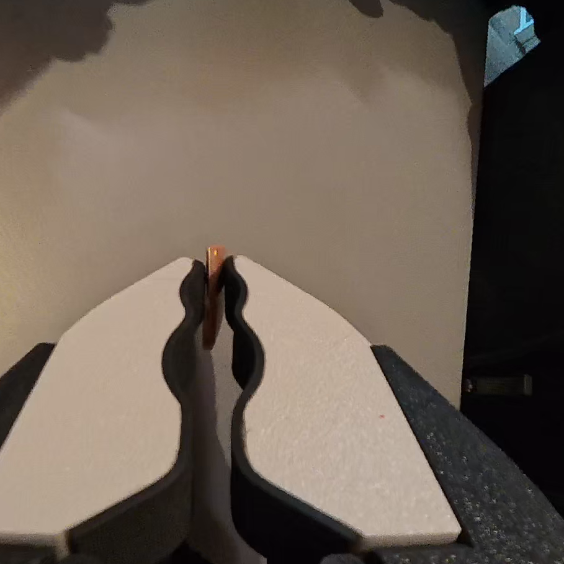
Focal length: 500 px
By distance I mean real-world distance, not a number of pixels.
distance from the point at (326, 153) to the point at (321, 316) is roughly 14.0cm
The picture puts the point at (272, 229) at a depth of 19.3cm.
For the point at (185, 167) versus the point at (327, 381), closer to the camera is the point at (327, 381).
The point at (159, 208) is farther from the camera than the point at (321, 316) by 5.8cm.
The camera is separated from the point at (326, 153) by 22.8cm.
